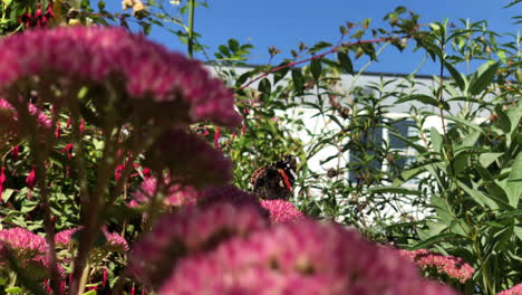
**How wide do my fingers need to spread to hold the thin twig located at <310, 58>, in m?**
about 0.004 m

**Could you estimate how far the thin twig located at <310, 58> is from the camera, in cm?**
about 126.3 cm

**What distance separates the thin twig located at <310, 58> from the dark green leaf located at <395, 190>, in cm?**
about 24.6 cm

